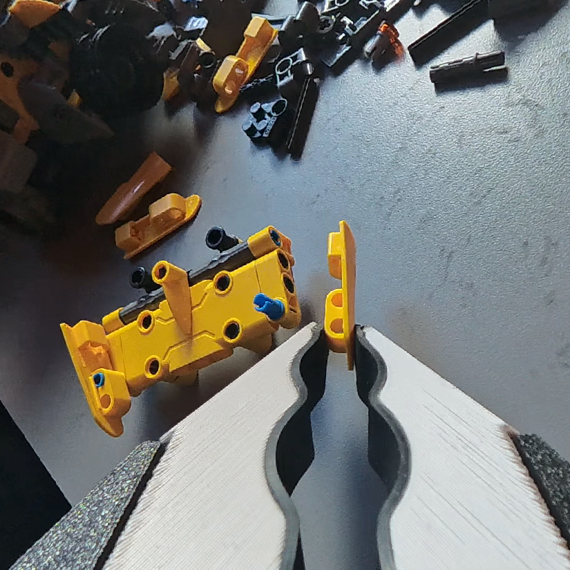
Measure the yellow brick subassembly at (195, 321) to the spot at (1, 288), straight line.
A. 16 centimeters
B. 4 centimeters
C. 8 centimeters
A
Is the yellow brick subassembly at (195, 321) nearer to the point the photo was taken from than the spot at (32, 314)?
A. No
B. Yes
B
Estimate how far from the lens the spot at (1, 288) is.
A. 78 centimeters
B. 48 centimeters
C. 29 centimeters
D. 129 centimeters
C
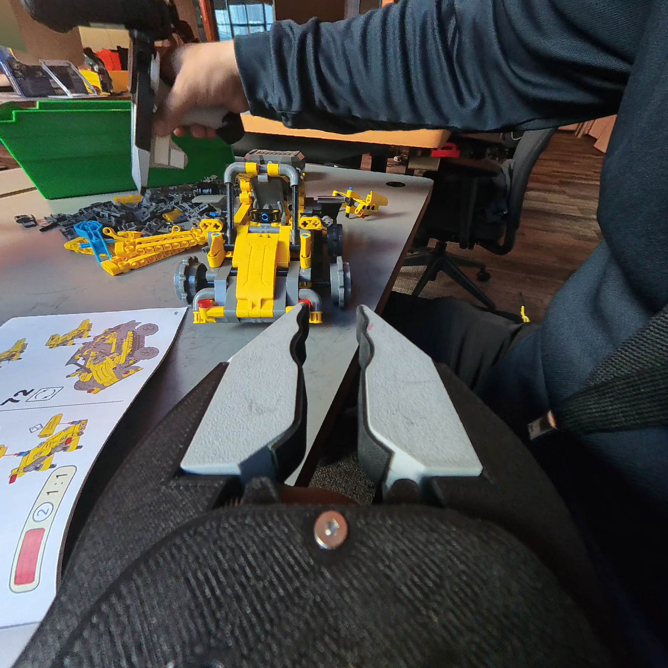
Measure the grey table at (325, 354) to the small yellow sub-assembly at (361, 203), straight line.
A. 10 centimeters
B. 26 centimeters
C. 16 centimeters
B
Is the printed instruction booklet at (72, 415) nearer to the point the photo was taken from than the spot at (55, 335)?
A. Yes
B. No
A
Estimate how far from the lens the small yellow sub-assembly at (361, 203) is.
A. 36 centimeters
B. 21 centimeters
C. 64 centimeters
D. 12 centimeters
A
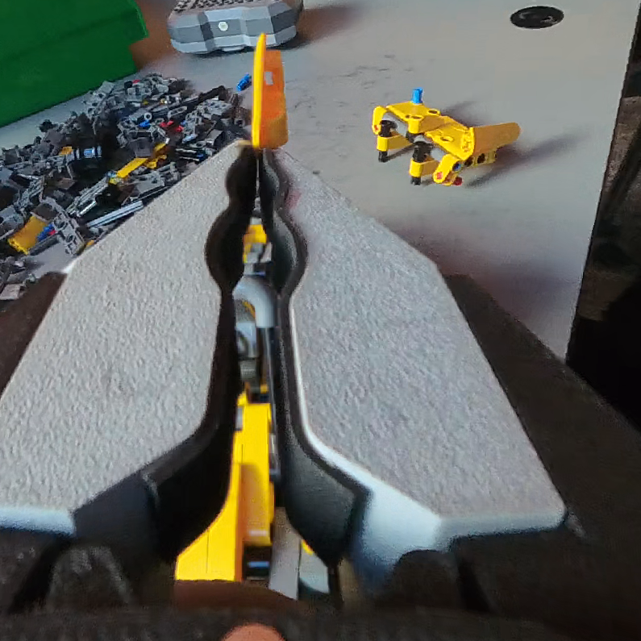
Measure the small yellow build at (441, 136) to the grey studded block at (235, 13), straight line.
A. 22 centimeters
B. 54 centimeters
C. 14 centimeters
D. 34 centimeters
A
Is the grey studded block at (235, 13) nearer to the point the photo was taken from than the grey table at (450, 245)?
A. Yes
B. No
B
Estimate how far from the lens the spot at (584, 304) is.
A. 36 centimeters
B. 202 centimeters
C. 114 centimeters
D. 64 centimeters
C
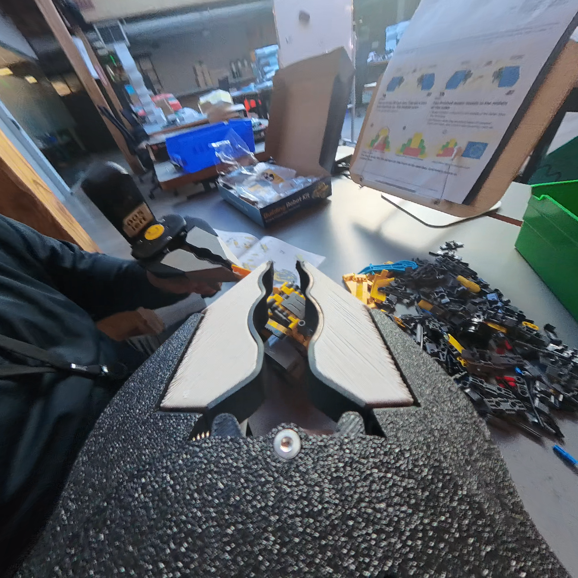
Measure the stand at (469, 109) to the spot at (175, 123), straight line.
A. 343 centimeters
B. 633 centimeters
A
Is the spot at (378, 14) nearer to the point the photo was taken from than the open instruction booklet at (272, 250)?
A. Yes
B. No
B
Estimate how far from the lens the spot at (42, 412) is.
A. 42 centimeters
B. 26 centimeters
B
